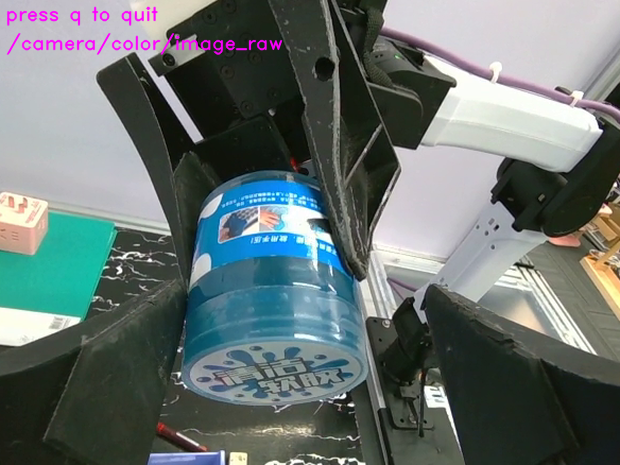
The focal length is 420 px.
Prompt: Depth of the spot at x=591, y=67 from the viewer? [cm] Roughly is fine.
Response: about 72 cm

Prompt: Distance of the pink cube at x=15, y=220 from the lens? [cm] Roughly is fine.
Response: about 56 cm

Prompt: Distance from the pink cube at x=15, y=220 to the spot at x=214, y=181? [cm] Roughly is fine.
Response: about 49 cm

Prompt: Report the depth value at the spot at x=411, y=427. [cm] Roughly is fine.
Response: about 60 cm

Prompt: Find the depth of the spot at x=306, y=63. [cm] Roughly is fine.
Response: about 16 cm

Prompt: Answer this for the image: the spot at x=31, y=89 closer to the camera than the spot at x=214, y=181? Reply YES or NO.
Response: NO

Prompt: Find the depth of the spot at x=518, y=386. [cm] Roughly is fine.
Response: about 9 cm

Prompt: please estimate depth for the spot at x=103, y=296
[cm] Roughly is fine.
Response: about 60 cm

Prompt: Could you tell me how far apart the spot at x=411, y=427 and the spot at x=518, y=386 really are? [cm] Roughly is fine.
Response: about 58 cm

